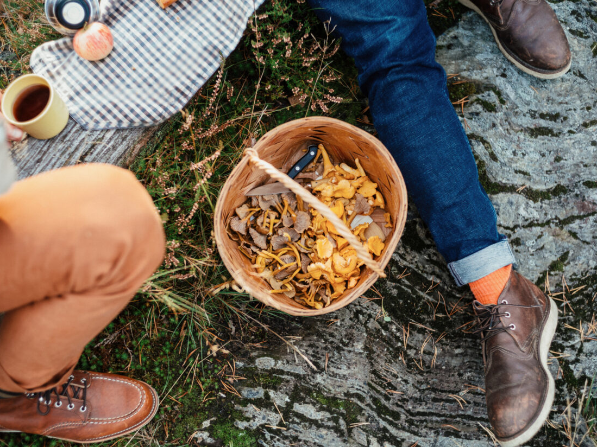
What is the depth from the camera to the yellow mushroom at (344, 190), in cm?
234.8
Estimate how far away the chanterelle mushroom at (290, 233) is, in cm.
239.8
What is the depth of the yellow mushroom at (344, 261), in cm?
224.4
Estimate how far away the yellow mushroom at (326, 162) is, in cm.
244.1
